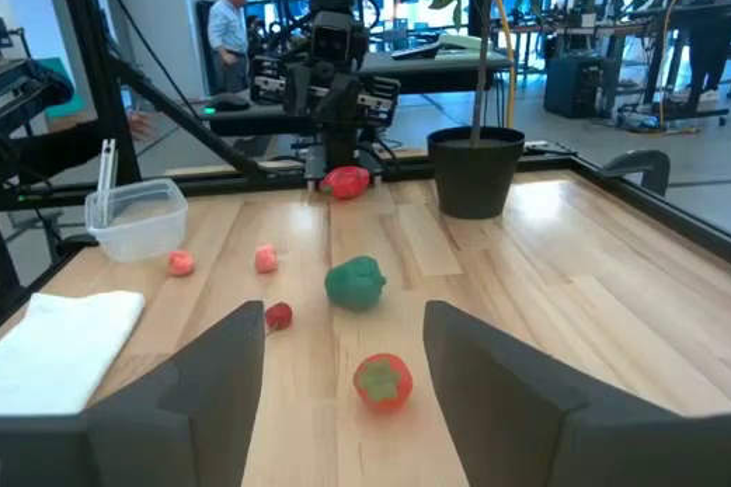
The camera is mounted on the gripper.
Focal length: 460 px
Set the gripper width for the red strawberry: how wide is it?
(A) 3.6 cm
(B) 2.2 cm
(C) 6.1 cm
=> A
At what distance from the camera does the red strawberry appear?
(A) 19.5 cm
(B) 29.9 cm
=> B
